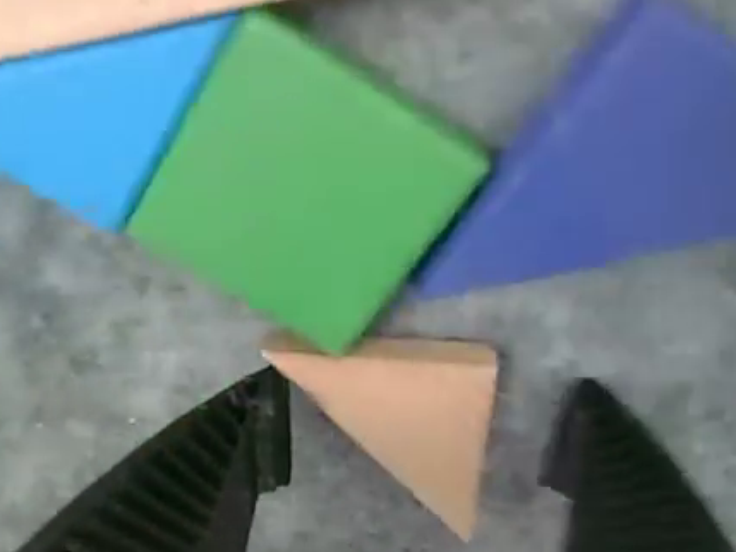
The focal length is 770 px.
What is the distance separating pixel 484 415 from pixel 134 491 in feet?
0.172

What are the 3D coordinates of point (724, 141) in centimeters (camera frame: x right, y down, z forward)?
(4.4, -1.7, 9.7)

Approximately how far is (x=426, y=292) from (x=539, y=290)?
20mm

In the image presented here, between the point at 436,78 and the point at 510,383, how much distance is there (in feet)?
0.167

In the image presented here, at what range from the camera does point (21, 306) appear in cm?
11.8

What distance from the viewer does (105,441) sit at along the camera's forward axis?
13.0cm

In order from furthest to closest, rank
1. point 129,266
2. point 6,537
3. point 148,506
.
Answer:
point 6,537 → point 129,266 → point 148,506

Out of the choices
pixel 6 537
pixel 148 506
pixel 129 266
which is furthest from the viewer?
pixel 6 537

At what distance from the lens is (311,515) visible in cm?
13.8

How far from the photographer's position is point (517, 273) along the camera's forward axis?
4.20 inches

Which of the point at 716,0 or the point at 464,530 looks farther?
the point at 464,530

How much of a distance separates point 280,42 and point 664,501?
2.90 inches

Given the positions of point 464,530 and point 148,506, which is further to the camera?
point 464,530

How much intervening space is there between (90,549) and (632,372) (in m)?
0.083

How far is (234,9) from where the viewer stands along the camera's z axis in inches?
3.64

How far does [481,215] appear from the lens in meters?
0.102

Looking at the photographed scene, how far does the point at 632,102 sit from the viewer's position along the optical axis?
9.5cm

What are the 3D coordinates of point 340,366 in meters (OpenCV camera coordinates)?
(-0.004, 0.013, 0.116)

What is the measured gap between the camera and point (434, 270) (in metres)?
0.107

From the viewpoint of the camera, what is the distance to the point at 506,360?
12.3cm

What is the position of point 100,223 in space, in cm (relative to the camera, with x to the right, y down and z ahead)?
(-3.6, -0.7, 10.3)

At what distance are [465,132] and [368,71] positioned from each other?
0.016 meters

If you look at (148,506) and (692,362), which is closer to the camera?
(148,506)
